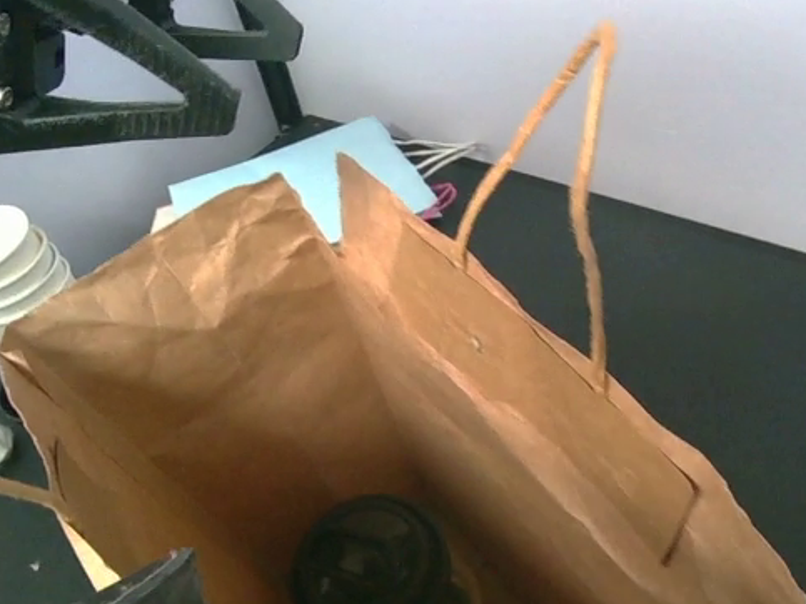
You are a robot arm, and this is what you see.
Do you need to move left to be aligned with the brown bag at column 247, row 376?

Yes

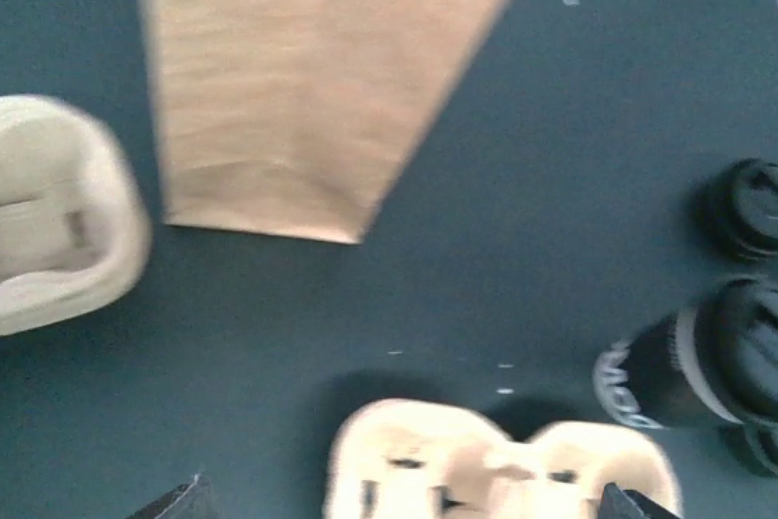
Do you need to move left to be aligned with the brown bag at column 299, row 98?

Yes

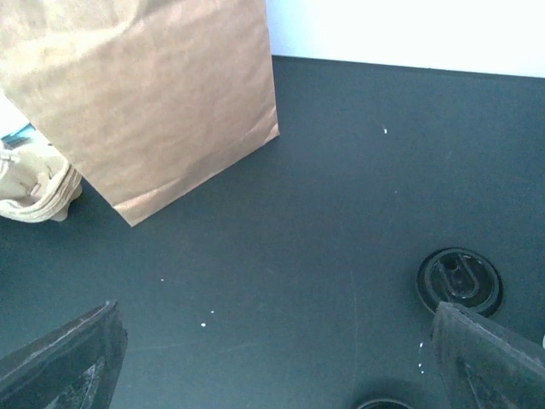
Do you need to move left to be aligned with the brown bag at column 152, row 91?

Yes

